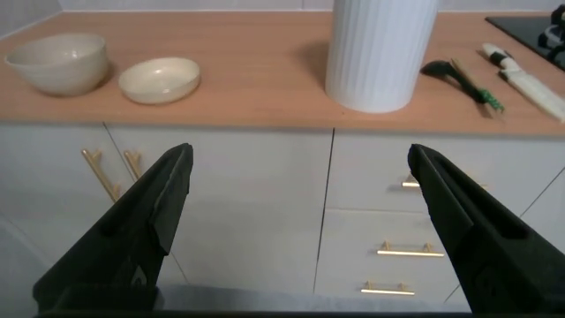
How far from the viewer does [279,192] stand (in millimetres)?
574

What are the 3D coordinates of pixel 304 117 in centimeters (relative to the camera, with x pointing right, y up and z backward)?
(3.2, 6.0, -42.4)

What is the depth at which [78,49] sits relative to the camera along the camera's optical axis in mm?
526

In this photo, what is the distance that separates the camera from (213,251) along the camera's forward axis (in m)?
0.795

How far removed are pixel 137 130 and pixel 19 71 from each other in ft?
0.569

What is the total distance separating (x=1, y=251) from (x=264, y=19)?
92.5cm

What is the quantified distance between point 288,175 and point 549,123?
40.6cm

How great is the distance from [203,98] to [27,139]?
13.46 inches

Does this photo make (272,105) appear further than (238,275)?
No

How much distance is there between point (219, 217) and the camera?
2.171 ft

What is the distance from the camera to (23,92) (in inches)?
19.49

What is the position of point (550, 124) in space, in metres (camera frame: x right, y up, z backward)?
(0.392, 0.050, -0.418)

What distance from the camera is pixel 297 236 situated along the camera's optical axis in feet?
2.267

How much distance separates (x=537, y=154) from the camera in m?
0.461

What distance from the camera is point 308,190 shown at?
0.563 meters

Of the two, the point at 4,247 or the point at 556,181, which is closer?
the point at 556,181

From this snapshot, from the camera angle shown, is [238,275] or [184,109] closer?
[184,109]

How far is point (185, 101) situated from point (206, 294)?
2.598 feet

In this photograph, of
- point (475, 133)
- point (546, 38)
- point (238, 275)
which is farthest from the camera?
point (238, 275)

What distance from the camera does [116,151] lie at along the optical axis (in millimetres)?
525

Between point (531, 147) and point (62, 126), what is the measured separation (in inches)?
30.36

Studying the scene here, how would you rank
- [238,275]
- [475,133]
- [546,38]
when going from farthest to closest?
[238,275], [546,38], [475,133]

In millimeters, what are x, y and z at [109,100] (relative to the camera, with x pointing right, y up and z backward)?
(-283, 95, -469)
